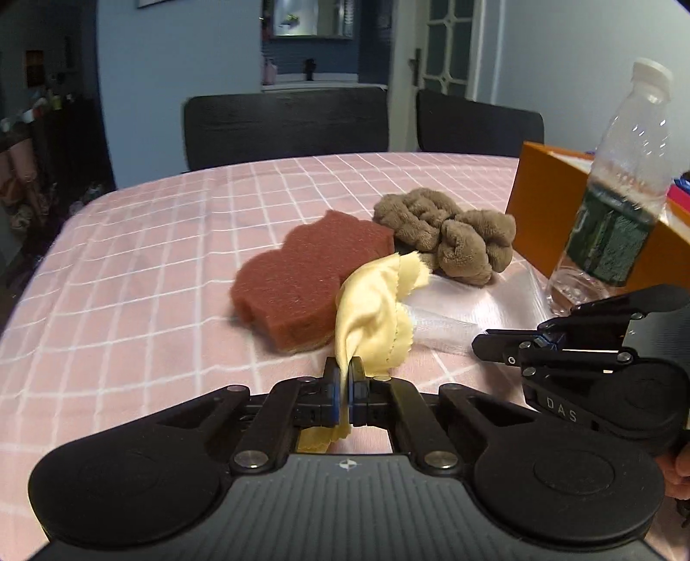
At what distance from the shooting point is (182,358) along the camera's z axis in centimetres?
19.7

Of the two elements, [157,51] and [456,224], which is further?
[157,51]

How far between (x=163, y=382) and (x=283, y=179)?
0.35 m

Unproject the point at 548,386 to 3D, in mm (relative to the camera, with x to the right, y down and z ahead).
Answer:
(98, 50, 127)

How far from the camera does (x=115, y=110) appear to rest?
1261 millimetres

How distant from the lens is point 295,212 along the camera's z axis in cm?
37.3

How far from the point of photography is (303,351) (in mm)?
210

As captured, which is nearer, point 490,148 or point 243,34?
point 490,148

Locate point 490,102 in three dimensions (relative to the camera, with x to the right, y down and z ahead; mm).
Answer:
(599, -737, 1095)

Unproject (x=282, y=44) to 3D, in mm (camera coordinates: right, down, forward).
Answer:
(-445, -1668, 1818)

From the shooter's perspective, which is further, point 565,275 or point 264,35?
point 264,35

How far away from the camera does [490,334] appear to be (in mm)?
192

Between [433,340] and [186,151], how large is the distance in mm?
549

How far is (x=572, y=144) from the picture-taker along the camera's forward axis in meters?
0.81

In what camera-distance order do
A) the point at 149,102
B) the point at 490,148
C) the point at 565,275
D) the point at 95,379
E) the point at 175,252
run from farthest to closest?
1. the point at 149,102
2. the point at 490,148
3. the point at 175,252
4. the point at 565,275
5. the point at 95,379

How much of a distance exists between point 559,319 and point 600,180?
9.9 centimetres

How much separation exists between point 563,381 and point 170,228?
0.39 metres

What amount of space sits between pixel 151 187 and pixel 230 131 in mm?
179

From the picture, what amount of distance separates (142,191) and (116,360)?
14.43 inches

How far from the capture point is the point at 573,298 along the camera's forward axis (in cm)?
20.2

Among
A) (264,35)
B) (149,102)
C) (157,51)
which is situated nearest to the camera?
(157,51)

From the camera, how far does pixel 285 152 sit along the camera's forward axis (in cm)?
57.1

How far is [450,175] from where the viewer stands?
513mm
